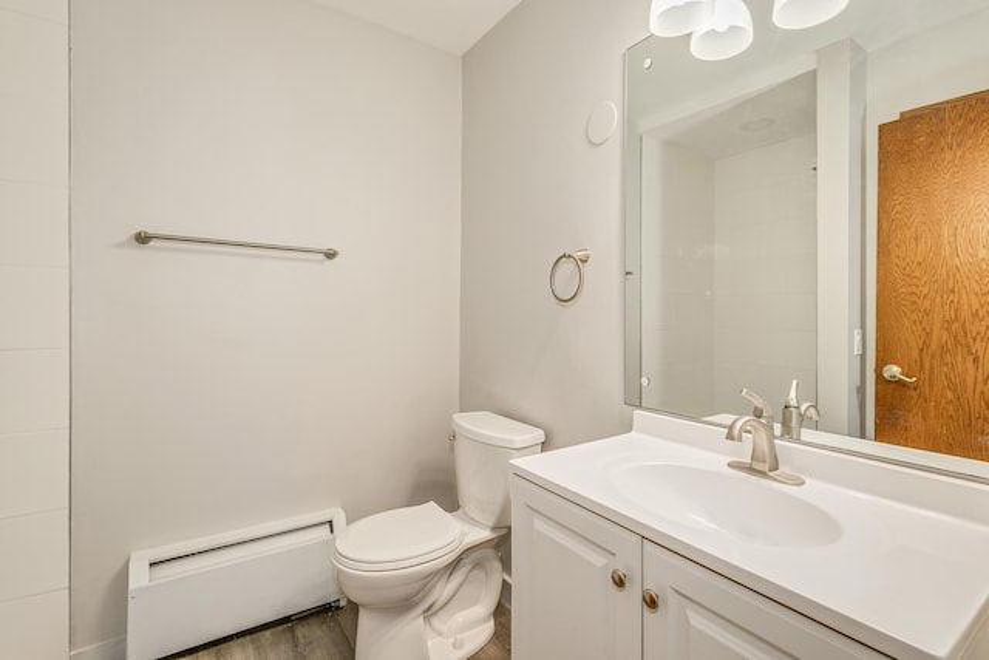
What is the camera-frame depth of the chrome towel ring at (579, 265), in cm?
154.0
